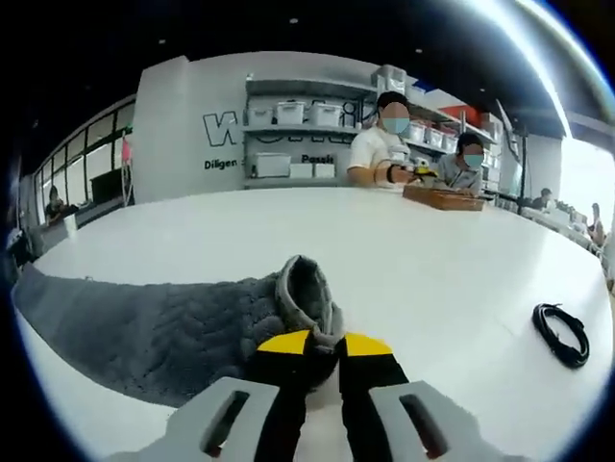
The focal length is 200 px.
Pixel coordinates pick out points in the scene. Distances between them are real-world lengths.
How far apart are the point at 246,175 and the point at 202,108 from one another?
1176 mm

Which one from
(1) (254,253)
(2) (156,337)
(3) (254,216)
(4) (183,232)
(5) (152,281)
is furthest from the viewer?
(3) (254,216)

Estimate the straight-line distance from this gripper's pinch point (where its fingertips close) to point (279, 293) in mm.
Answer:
44

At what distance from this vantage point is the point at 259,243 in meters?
0.327

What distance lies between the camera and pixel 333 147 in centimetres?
255.0

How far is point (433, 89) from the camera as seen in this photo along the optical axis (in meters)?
2.510

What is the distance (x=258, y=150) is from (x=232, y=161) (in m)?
0.373

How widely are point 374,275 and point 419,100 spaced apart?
9.529ft

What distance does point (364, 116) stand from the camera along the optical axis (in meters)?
2.431

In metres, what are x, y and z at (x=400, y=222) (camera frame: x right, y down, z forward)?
(0.195, -0.042, 0.459)

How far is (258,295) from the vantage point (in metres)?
0.147

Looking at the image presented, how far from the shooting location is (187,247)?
0.299m

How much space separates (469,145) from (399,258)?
5.245 ft

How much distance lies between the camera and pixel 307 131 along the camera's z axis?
228.7 centimetres

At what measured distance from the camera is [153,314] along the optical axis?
0.394 feet

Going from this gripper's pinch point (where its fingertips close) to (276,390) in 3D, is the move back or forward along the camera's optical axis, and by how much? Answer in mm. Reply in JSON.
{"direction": "back", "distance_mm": 73}

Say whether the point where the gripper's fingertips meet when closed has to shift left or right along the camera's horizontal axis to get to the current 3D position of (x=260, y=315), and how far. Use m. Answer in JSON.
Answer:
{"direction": "left", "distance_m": 0.051}

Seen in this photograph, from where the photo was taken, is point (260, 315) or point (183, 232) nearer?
point (260, 315)

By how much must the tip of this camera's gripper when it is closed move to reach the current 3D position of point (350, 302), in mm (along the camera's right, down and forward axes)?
(20, 6, 65)

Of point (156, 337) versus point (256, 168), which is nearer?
point (156, 337)

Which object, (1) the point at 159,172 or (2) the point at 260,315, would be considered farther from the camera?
(1) the point at 159,172

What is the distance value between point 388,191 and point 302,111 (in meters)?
1.327

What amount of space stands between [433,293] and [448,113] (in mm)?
4268

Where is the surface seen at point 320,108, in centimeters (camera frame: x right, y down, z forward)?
(2.0, -133.1, 174.5)

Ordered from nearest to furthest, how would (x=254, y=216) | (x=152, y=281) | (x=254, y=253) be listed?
(x=152, y=281), (x=254, y=253), (x=254, y=216)

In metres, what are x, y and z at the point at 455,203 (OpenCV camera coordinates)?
(0.521, -0.140, 0.642)

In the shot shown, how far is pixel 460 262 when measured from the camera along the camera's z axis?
26.8cm
